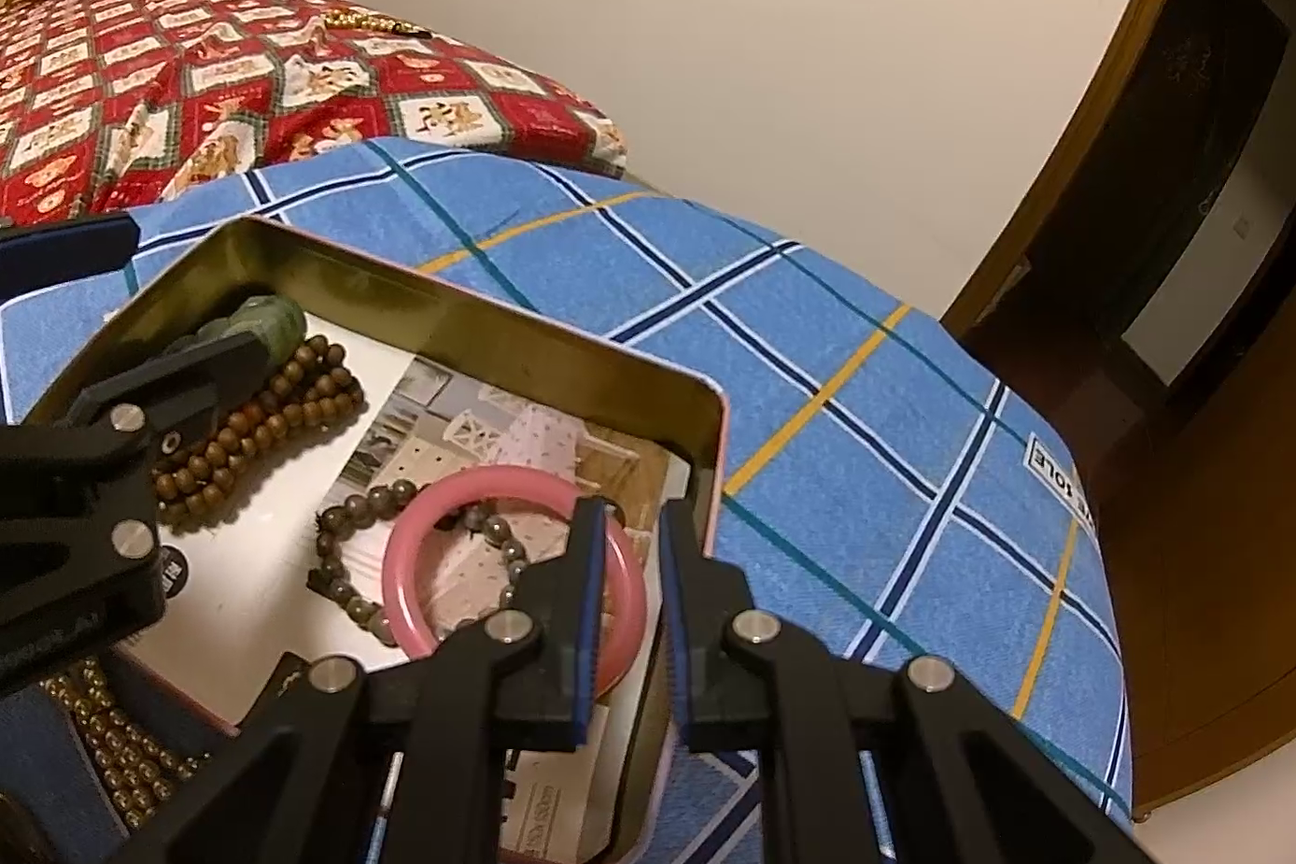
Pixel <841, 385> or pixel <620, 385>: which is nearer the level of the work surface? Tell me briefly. The one that's lower is pixel <841, 385>.
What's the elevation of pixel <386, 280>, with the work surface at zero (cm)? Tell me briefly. Pixel <386, 280> is 3.1 cm above the work surface.
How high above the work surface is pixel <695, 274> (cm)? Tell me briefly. Pixel <695, 274> is 0.0 cm above the work surface.
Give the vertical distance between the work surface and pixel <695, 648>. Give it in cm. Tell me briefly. Relative to the work surface, the height of pixel <695, 648> is 8.8 cm.
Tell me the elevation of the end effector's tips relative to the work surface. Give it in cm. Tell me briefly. The fingertips are 4.8 cm off the work surface.
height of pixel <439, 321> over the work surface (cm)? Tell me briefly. Relative to the work surface, the height of pixel <439, 321> is 2.0 cm.
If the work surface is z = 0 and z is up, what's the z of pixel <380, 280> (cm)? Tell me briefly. Measured up from the work surface, pixel <380, 280> is at 3.0 cm.
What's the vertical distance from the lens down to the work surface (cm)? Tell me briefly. The camera is 16.4 cm above the work surface.
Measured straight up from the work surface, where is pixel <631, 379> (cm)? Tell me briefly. Measured up from the work surface, pixel <631, 379> is at 2.5 cm.
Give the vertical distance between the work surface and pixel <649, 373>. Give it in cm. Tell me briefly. Pixel <649, 373> is 3.1 cm above the work surface.
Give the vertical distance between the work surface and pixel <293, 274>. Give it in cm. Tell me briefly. Measured up from the work surface, pixel <293, 274> is at 2.0 cm.
